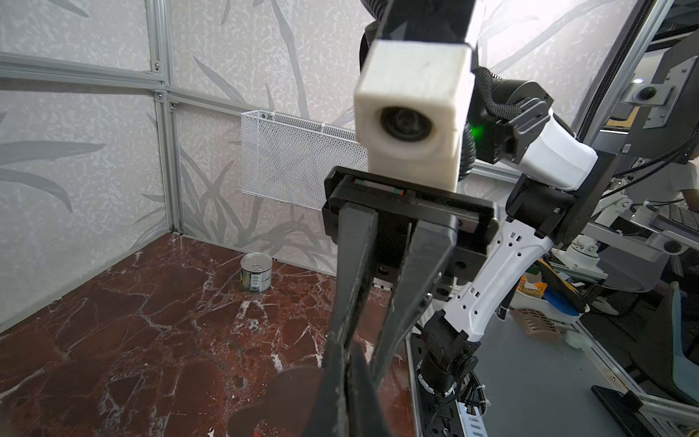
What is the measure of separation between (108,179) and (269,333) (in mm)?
508

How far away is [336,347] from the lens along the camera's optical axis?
8.8 cm

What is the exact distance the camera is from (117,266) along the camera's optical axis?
22.79 inches

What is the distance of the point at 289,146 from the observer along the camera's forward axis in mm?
662

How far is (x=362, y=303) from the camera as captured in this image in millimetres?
143

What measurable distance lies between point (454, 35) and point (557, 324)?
93.1 centimetres

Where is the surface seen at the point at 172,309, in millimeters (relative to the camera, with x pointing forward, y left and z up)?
(513, 368, -180)

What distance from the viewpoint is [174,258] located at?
2.107 ft

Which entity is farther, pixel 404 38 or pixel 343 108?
pixel 343 108

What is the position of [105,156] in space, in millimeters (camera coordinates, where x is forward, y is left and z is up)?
(554, 550, 129)

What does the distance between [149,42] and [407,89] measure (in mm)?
800

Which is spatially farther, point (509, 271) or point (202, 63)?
point (202, 63)

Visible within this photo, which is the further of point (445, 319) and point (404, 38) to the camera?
point (445, 319)

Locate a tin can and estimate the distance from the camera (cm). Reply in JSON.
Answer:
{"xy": [256, 272], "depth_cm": 57.8}

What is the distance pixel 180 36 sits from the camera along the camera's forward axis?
0.61 m

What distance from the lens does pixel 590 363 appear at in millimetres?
633

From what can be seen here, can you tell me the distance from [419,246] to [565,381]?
729 mm

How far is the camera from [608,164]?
32.0cm
